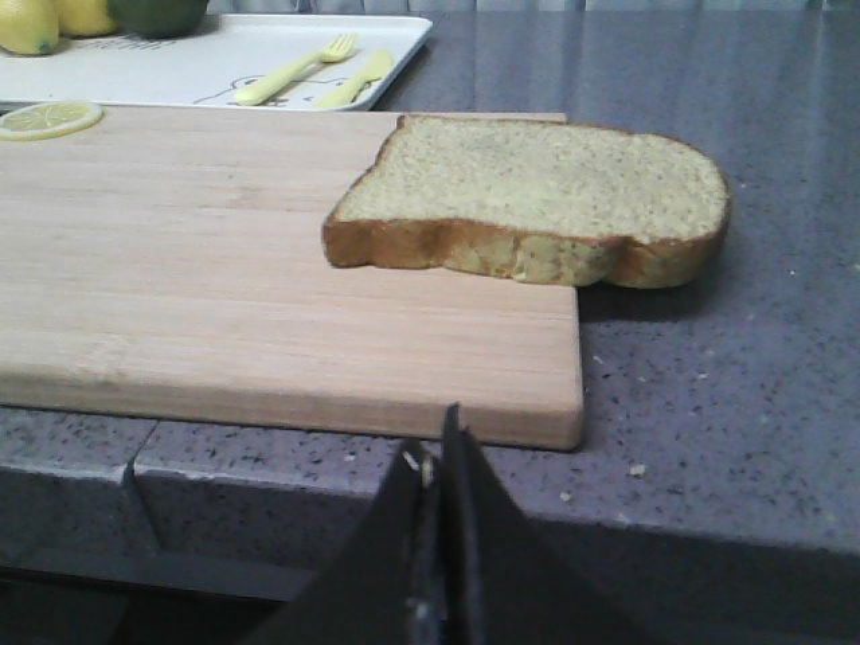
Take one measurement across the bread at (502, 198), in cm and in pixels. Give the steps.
Real size ≈ 14.0 cm
Endpoints: (350, 186), (727, 218)
Apparent size = √((727 - 350)² + (218 - 186)²) = 378 px
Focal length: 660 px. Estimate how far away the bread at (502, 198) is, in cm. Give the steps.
Distance from the camera = focal length × real size / apparent size = 660 × 14.0 / 378 = 24.4 cm
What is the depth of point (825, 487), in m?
0.175
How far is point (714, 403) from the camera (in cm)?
20.2
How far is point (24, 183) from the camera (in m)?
0.316
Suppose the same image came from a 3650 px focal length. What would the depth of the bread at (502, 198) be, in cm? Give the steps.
Distance from the camera = focal length × real size / apparent size = 3650 × 14.0 / 378 = 135.2 cm
